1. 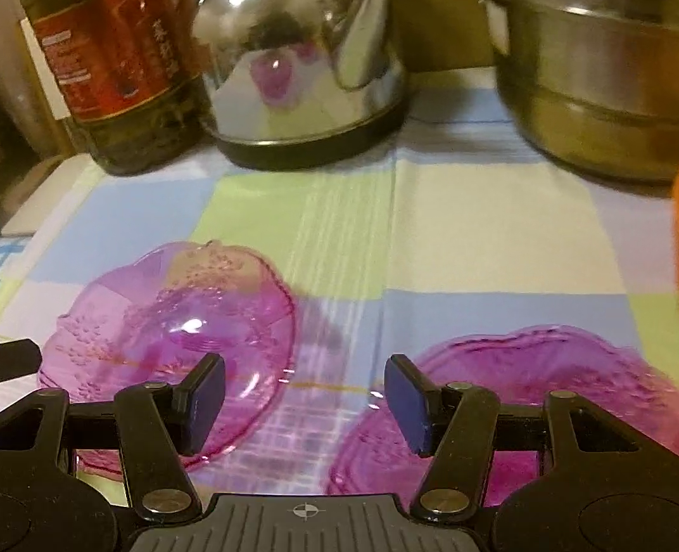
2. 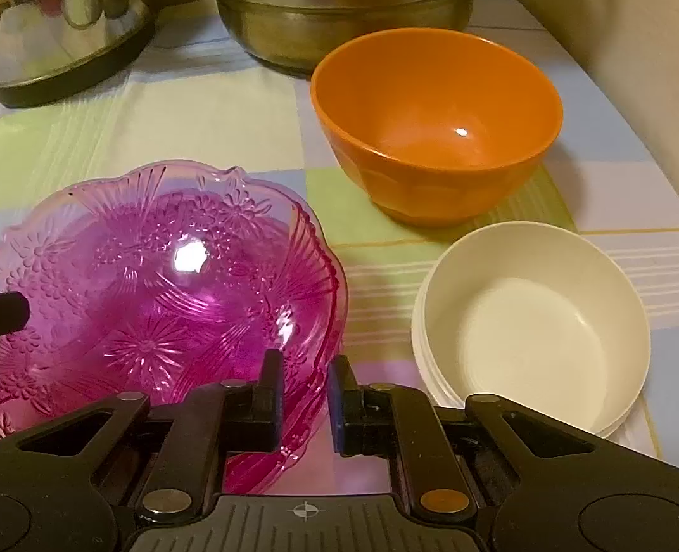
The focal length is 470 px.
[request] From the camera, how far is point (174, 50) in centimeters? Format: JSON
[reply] {"value_cm": 44.9}
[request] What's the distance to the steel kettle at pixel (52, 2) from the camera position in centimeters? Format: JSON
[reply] {"value_cm": 33.8}
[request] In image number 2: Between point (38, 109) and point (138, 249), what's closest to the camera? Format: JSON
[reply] {"value": "point (138, 249)"}
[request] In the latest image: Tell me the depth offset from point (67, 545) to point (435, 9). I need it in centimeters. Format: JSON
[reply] {"value_cm": 29.8}
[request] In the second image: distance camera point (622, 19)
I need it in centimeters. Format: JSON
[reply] {"value_cm": 33.9}
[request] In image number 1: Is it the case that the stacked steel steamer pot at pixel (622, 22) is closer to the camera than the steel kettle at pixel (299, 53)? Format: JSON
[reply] {"value": true}
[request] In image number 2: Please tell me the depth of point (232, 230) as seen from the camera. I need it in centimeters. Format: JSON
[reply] {"value_cm": 20.4}
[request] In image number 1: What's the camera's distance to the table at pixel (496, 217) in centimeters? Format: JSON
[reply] {"value_cm": 35.3}
